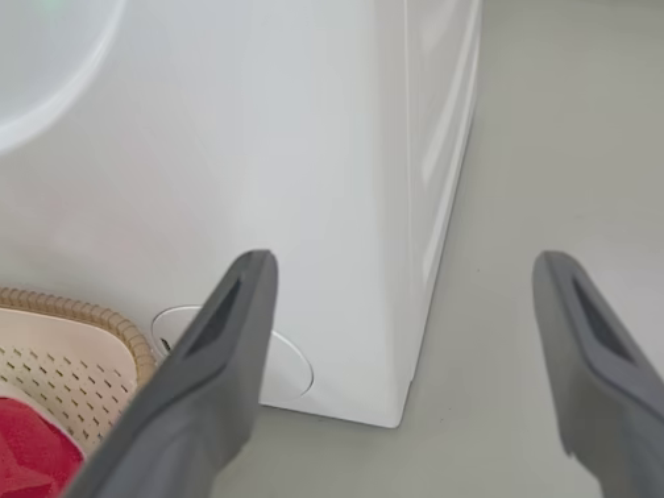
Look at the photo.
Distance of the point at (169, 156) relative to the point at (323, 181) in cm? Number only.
7.6
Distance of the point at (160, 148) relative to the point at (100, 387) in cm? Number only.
20.3
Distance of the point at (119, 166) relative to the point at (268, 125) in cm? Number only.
9.0
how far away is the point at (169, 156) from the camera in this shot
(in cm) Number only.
31.2
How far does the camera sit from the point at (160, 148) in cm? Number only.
30.9
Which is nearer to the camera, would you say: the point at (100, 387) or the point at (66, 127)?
point at (66, 127)
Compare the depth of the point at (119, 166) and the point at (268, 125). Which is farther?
point at (119, 166)
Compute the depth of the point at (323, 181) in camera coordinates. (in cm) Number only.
29.5
